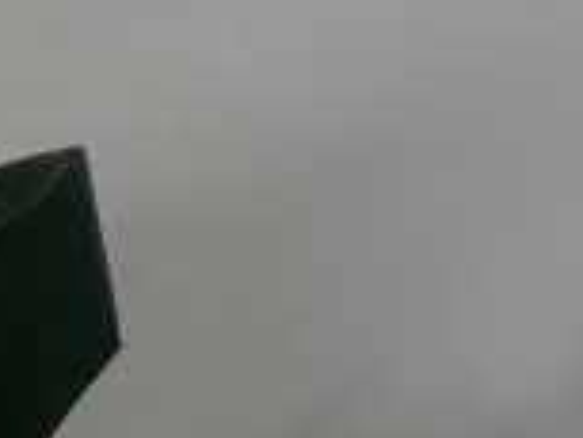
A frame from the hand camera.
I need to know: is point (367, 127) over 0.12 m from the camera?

Yes

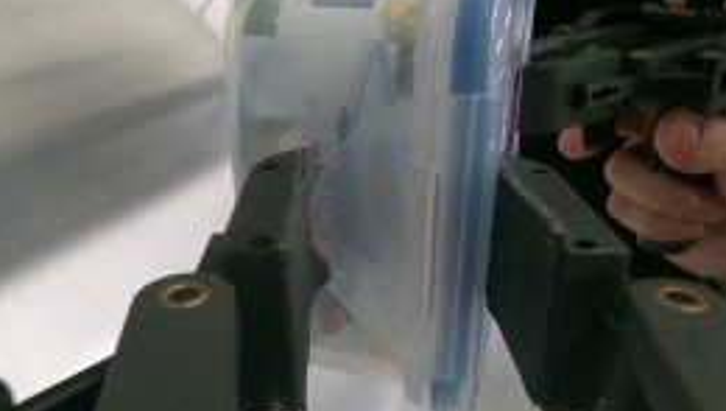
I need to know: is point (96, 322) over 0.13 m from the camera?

Yes

